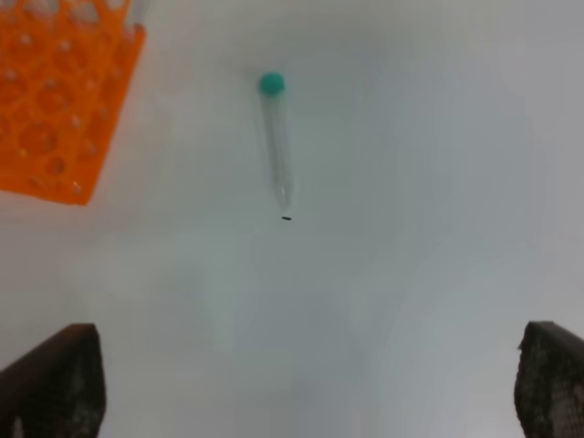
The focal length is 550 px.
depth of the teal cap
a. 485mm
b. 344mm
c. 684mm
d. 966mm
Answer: a
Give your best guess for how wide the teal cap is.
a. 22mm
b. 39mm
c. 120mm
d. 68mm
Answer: a
